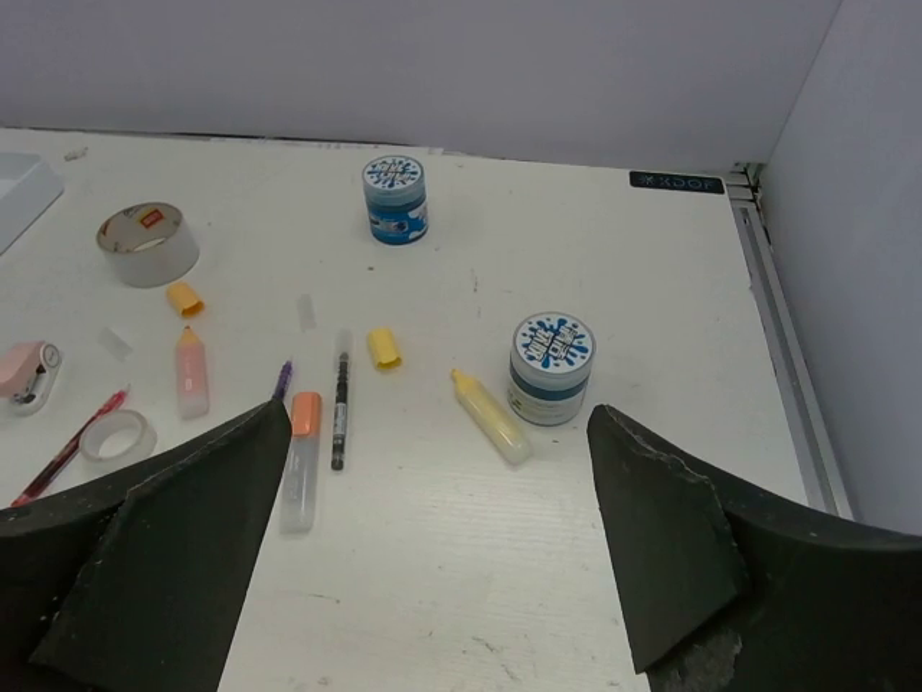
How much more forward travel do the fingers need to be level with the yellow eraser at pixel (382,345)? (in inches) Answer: approximately 9.5 in
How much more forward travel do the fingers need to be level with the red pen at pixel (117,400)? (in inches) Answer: approximately 7.6 in
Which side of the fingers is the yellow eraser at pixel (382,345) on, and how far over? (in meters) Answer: left by 0.065 m
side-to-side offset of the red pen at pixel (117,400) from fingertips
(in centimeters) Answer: left by 29.4 cm
